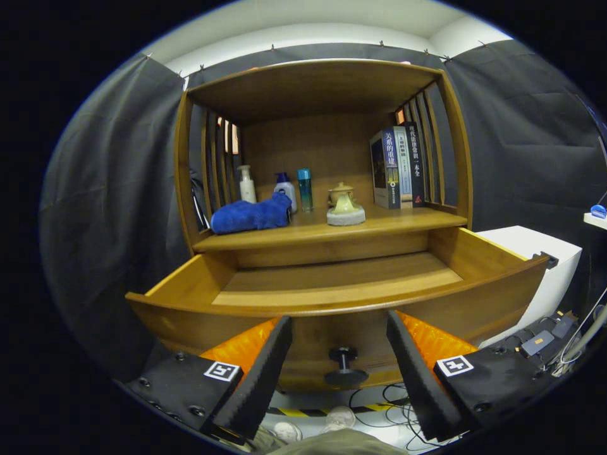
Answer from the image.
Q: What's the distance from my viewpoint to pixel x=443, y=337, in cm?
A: 8.3
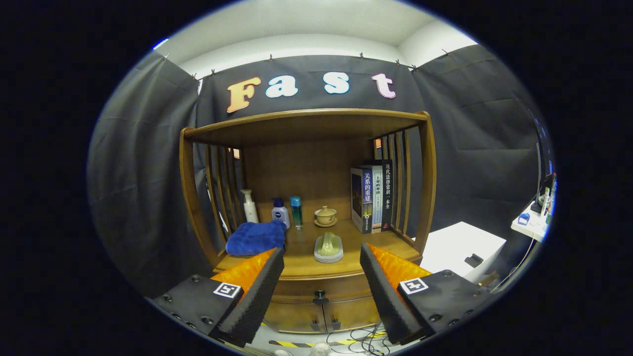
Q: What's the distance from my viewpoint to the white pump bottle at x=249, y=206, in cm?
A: 56.5
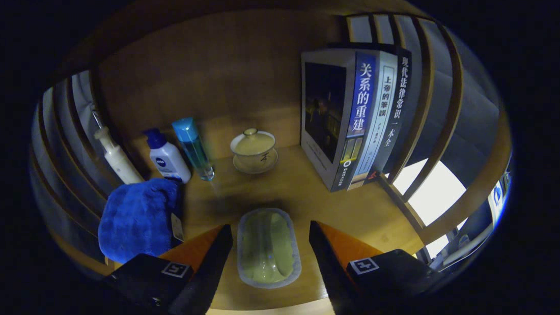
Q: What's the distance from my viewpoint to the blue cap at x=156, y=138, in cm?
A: 22.6
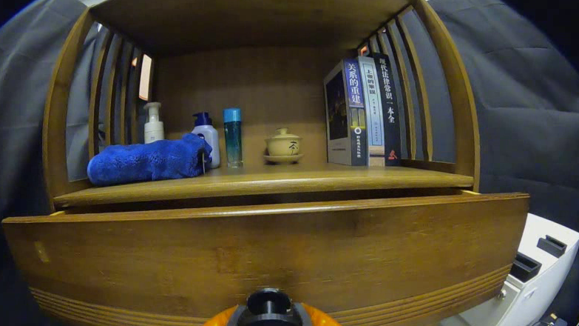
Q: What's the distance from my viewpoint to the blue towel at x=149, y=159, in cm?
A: 28.4
